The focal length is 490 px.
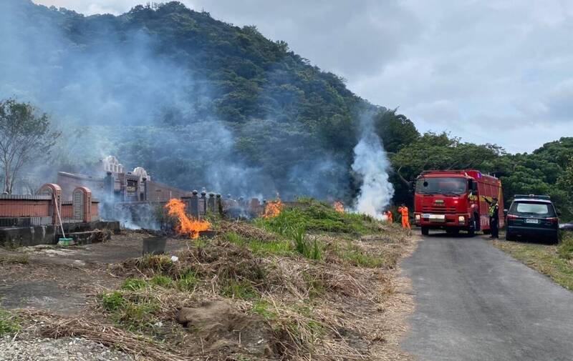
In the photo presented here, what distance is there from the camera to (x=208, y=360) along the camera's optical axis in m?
4.47

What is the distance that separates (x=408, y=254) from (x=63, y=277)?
32.5 feet

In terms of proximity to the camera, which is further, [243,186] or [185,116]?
[185,116]

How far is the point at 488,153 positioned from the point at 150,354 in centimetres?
3499

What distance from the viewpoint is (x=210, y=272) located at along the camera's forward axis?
24.2 ft

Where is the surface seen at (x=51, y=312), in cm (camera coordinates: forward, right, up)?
(525, -253, -143)

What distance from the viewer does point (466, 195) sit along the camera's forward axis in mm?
20297

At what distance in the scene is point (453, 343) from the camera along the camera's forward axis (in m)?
5.64

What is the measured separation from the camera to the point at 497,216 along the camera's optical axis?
20.6 m

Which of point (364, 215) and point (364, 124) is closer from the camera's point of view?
point (364, 215)

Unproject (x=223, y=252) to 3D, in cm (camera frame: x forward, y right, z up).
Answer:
(809, -104, -121)

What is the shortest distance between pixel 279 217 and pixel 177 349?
11784 millimetres

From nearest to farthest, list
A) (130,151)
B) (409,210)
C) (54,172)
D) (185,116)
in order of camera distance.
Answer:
(54,172) → (409,210) → (130,151) → (185,116)

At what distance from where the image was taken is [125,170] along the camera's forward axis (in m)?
40.9

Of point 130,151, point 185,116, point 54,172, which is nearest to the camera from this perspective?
point 54,172

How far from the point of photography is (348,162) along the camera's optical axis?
40344 millimetres

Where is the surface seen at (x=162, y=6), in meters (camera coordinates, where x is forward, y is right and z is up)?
(62.50, -15.99, 22.48)

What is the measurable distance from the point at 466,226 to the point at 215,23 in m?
53.2

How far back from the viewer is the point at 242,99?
56.6 meters

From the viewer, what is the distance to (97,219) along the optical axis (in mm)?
17047

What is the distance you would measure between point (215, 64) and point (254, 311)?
56190 mm

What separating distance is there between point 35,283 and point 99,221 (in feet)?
31.0

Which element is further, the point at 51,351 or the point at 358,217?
the point at 358,217
